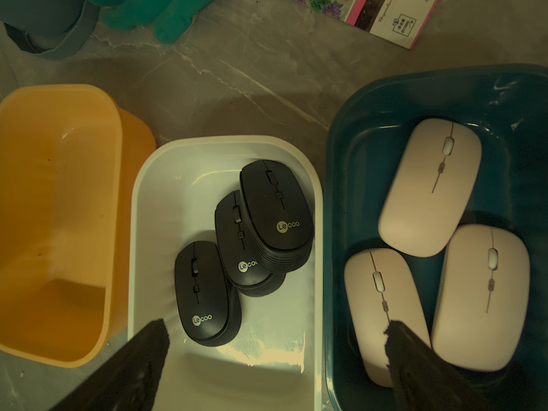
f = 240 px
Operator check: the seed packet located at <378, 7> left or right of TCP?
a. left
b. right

b. right

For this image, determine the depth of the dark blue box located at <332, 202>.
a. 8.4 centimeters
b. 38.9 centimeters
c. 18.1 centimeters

c. 18.1 centimeters

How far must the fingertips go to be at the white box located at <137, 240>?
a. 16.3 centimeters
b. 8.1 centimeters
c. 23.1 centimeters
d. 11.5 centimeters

a. 16.3 centimeters

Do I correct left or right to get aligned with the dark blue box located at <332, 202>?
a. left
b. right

b. right

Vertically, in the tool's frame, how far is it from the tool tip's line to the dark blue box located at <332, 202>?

up by 0.2 centimeters

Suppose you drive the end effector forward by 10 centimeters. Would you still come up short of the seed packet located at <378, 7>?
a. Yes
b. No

a. Yes

